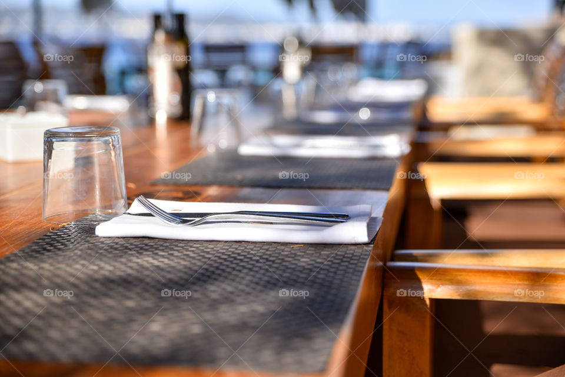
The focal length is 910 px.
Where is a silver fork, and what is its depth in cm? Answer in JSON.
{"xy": [238, 216], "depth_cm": 85.5}
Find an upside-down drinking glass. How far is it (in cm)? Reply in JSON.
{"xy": [82, 173], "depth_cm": 92.8}
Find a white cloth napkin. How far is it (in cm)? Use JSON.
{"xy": [242, 230], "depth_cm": 83.5}
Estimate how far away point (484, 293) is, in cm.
89.7
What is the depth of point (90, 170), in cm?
93.1
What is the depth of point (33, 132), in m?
1.25
